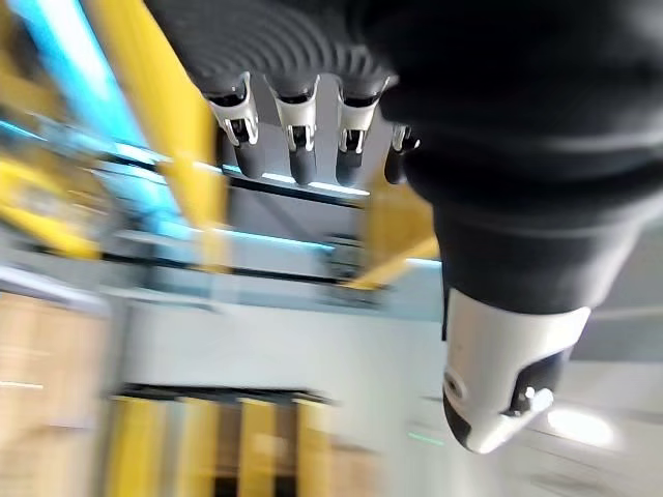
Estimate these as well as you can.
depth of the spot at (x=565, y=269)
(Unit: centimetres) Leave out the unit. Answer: 6.3
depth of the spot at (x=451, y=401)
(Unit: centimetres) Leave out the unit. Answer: 16.0
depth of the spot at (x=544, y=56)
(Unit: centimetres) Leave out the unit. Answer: 4.2
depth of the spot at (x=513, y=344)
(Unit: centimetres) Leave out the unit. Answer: 10.9
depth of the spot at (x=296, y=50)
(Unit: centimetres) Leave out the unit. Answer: 6.7
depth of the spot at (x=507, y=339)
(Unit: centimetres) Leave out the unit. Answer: 10.9
